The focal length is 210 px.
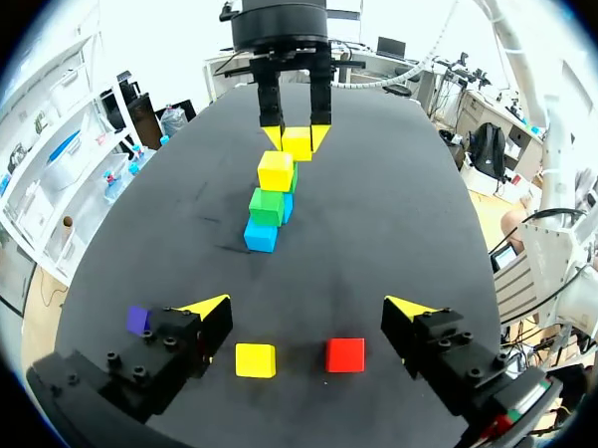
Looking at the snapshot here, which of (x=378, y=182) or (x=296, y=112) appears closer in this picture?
(x=378, y=182)

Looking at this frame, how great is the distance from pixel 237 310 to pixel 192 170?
0.270 meters

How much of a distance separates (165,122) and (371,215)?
6.867 feet

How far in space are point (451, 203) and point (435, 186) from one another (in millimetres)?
43

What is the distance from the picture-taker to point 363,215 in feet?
0.888

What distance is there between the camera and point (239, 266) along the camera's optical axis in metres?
0.231

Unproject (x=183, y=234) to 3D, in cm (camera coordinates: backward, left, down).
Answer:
(-25.8, 16.0, 1.5)

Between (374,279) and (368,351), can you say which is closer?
(368,351)

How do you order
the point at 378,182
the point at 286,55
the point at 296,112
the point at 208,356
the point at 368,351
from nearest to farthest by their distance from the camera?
the point at 208,356 < the point at 286,55 < the point at 368,351 < the point at 378,182 < the point at 296,112

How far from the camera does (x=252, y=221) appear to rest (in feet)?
0.752

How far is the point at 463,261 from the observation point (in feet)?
0.723

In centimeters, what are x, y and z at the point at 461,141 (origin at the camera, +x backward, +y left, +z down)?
(-137.4, -147.0, -75.0)

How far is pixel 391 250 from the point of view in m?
0.238

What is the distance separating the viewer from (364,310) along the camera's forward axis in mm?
197

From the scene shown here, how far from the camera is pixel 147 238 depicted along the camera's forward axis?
10.02 inches

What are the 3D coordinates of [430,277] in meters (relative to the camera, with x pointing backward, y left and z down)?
(-0.212, -0.159, 0.065)

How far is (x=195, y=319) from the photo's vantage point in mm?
74

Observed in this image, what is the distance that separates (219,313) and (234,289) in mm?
125

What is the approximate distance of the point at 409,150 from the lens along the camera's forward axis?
37.1 centimetres

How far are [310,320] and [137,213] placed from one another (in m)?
0.327

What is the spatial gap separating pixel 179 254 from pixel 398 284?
271 millimetres

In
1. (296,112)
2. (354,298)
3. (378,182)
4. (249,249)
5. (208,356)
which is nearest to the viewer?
(208,356)
